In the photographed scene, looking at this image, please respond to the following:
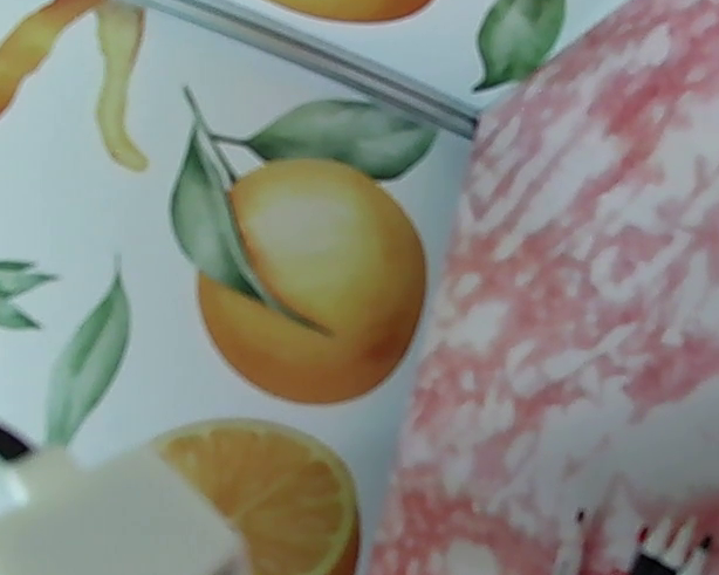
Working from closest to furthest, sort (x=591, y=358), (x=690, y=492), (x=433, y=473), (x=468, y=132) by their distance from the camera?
(x=690, y=492)
(x=591, y=358)
(x=433, y=473)
(x=468, y=132)

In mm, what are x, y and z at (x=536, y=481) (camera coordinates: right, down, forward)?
(120, 132, 514)

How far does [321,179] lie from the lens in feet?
2.950

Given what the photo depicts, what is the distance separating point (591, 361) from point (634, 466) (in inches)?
3.84

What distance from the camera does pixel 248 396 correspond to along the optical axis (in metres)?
0.829

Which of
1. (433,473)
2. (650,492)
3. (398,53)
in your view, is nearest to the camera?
(650,492)

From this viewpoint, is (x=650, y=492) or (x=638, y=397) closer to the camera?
(x=650, y=492)

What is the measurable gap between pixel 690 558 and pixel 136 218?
66.0 cm

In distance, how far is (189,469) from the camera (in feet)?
2.605

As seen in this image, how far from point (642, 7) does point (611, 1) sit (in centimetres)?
8.4

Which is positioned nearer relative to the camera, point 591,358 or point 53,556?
point 53,556

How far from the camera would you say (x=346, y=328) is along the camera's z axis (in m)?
0.877

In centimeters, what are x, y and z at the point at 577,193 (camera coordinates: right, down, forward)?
(17.1, -7.5, 60.0)

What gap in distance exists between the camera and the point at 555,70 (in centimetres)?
72.5

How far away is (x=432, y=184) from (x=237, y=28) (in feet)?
0.992

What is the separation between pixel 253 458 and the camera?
0.819 metres

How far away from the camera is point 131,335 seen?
2.626 ft

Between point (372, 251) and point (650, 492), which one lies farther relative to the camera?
point (372, 251)

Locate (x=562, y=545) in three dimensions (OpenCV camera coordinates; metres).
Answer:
(0.120, 0.155, 0.441)

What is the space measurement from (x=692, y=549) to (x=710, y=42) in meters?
0.342

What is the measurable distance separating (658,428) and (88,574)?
372 millimetres

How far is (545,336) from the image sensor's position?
57.6cm

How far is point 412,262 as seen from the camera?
91.7 cm
